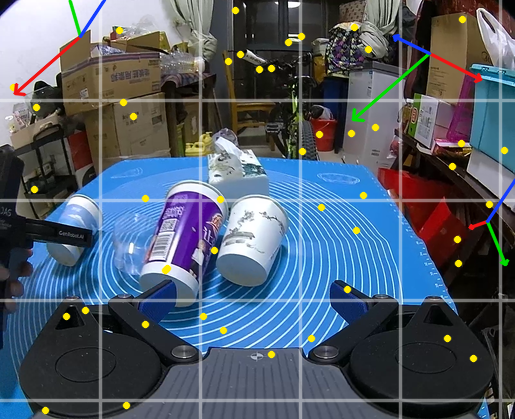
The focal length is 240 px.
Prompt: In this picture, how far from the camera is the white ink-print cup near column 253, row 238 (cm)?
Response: approx. 22 cm

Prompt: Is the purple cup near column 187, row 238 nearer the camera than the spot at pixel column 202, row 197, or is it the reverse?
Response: the purple cup near column 187, row 238

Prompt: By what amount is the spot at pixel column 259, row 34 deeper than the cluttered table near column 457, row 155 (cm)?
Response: approx. 171 cm

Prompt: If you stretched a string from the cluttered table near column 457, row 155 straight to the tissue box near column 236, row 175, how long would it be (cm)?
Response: approx. 79 cm

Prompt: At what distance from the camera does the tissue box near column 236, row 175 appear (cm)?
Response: approx. 34 cm

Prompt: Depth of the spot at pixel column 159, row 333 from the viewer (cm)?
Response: approx. 6 cm

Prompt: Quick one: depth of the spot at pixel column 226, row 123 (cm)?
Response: approx. 207 cm

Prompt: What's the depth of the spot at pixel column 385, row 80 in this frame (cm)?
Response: approx. 103 cm

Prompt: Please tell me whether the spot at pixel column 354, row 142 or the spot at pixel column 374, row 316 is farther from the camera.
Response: the spot at pixel column 354, row 142

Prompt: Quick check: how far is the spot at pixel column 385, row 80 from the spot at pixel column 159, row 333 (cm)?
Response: approx. 148 cm

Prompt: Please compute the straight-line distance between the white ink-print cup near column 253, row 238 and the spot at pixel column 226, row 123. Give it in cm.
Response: approx. 210 cm

